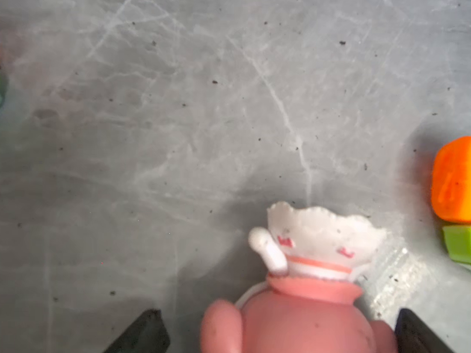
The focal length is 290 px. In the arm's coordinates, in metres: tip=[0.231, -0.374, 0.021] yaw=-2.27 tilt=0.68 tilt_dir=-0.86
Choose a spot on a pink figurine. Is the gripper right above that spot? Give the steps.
Pink figurine: pixel (300, 347)
Going straight down, the gripper lands at: (275, 328)
Offset right in the image ≈ 0.002 m
Offset up in the image ≈ 0.003 m
Image right, in the arm's axes = (cos(yaw), sin(yaw)) = (cos(-2.27), sin(-2.27)) = (-0.644, -0.765)
Image up, in the arm's axes = (-sin(yaw), cos(yaw)) = (0.765, -0.644)
Move = offset right * image right + offset up * image up = 0.002 * (-0.644, -0.765) + 0.003 * (0.765, -0.644) = (0.001, -0.003) m
New position = tip + move = (0.231, -0.374) + (0.001, -0.003) = (0.232, -0.377) m
Length of the move = sqrt(0.001^2 + (-0.003)^2) = 0.003 m
Lined up (within 0.02 m)? 0.003 < 0.02, so yes
